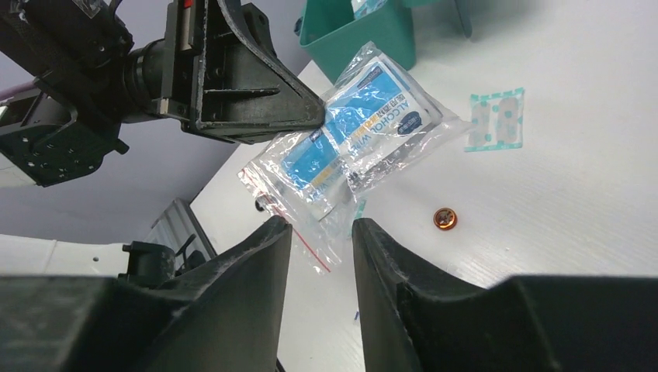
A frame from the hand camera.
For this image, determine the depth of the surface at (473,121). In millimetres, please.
Estimated at 436 mm.

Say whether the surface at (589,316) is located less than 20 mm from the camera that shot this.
no

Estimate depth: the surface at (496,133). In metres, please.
0.409 m, roughly.

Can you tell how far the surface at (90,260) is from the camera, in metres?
Looks like 0.415 m.

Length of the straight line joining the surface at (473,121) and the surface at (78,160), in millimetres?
That's roughly 435 mm.

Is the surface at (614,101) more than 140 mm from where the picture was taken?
yes

